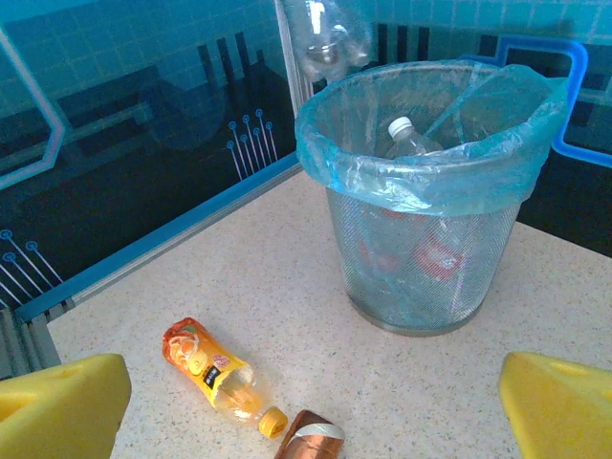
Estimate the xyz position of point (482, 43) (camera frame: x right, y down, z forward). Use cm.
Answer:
(26.0, -28.2, 55.0)

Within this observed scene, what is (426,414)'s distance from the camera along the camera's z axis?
0.43 m

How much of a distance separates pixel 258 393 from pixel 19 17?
0.61 m

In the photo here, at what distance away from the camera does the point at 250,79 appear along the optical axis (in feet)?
2.64

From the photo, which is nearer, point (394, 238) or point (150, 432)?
point (394, 238)

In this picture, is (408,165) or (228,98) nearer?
(408,165)

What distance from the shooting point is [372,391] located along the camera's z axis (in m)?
0.46

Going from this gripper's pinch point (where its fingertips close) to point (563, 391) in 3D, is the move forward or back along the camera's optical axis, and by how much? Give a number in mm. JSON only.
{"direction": "back", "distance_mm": 21}

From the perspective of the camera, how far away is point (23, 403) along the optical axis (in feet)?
0.23

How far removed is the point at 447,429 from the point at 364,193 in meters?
0.29

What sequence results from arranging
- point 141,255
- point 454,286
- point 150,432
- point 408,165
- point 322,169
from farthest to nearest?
point 141,255 → point 150,432 → point 454,286 → point 322,169 → point 408,165

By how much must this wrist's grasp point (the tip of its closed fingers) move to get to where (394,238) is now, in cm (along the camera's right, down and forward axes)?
(8.8, -2.9, 29.0)

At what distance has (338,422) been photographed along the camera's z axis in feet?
1.45

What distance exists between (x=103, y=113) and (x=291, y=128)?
0.43 metres

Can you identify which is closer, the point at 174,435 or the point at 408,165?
the point at 408,165

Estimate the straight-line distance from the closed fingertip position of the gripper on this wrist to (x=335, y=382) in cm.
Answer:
41.8

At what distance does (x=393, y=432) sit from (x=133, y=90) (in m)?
0.67

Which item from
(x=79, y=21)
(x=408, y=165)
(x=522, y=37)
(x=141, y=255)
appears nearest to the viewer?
(x=408, y=165)

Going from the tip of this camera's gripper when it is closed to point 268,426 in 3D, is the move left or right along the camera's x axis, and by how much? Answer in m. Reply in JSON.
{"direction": "left", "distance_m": 0.044}

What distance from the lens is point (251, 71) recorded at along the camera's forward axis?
0.80m

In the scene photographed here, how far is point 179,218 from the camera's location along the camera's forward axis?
830 millimetres

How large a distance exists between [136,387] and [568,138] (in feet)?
2.30

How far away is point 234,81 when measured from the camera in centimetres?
78.3

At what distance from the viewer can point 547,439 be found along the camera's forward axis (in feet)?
0.25

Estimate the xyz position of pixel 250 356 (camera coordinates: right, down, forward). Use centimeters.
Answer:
(-8.1, 17.3, 52.6)

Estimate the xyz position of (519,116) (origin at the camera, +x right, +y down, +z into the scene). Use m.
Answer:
(0.243, -0.134, 0.425)

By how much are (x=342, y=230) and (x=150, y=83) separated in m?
0.48
